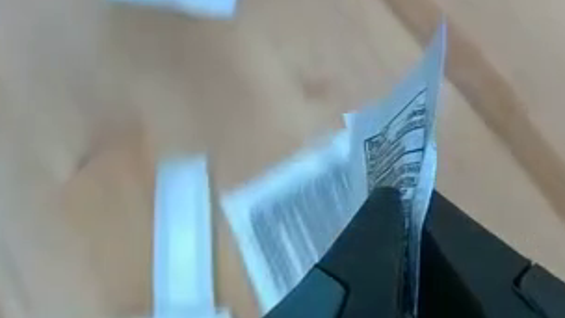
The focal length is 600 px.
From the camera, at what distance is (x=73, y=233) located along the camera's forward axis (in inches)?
8.83

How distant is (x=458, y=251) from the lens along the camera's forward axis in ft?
0.259

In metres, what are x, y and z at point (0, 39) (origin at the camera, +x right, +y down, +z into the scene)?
(-0.107, -0.046, 0.245)

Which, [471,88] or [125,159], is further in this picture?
[125,159]

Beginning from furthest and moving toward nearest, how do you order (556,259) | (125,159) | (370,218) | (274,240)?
(125,159)
(274,240)
(556,259)
(370,218)

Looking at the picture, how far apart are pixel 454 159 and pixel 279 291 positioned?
66 millimetres

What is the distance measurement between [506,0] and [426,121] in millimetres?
78

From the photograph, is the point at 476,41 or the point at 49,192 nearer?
the point at 476,41

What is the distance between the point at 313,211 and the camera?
0.598ft

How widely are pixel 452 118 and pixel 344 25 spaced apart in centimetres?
4.4

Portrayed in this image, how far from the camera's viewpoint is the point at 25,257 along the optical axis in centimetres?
23.3

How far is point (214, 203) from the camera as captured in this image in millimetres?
199

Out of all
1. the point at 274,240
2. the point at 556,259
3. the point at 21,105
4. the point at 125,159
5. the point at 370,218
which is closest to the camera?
the point at 370,218

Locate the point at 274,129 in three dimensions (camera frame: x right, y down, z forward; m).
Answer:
(-0.002, -0.009, 0.192)

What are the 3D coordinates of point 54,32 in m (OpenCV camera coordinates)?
(-0.083, -0.047, 0.233)

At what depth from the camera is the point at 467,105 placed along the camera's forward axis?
16.5 centimetres

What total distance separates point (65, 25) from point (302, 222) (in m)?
0.119

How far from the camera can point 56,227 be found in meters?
0.228

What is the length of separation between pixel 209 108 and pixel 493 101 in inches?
3.58

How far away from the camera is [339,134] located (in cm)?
18.2

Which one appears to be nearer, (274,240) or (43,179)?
(274,240)

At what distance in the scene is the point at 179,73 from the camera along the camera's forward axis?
0.683 feet
